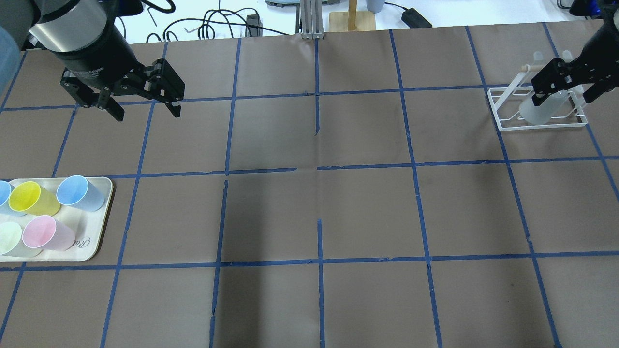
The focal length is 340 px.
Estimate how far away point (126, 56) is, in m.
0.416
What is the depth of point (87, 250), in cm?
82.6
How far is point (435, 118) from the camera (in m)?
0.927
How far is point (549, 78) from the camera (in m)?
0.530
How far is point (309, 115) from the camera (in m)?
0.952
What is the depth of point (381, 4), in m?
1.175
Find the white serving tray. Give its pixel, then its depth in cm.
(88, 228), 84.7 cm
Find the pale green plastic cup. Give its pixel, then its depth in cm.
(11, 239), 80.2 cm
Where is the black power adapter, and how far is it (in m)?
(411, 17), 1.164 m
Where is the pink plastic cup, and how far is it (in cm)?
(44, 232), 80.9 cm
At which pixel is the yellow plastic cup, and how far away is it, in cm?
(27, 196), 84.1 cm
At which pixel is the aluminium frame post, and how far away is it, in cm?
(311, 10), 97.2 cm
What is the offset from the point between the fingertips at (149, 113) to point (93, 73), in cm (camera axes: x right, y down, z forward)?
0.2, -2.2, -14.1
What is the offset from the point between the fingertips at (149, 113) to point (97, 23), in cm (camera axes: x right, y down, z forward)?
2.7, -6.6, -17.3
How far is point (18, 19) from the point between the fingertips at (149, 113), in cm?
27.5
